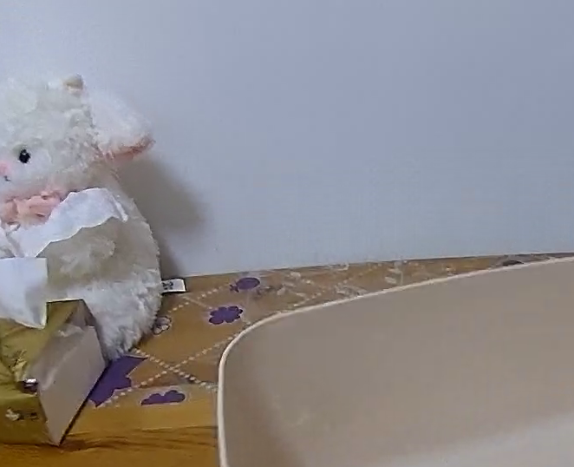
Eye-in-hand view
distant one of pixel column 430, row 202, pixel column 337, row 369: Pixel column 430, row 202.
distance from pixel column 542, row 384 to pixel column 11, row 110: 41.1 centimetres.
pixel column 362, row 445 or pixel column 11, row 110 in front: Pixel column 362, row 445.
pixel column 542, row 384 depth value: 33.2 centimetres.
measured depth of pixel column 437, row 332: 31.0 centimetres.
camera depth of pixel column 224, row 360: 25.7 centimetres.
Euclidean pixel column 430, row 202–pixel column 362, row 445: 29.7 centimetres.
